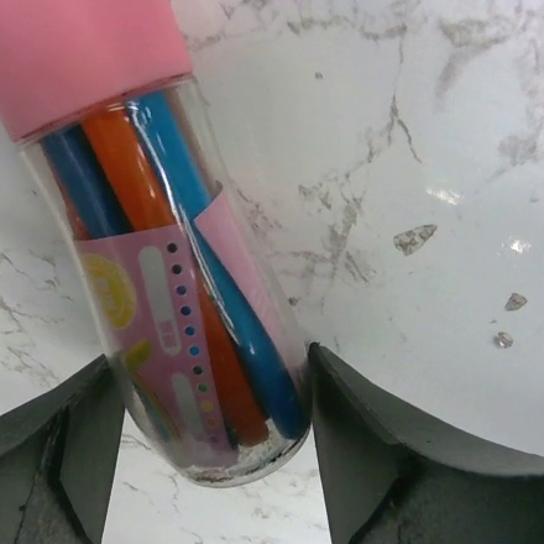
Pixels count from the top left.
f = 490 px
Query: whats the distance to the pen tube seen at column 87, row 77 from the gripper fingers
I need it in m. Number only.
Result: 0.087
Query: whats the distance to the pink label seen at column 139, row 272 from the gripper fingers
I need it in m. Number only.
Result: 0.054
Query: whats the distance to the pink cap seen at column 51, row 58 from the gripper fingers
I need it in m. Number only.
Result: 0.092
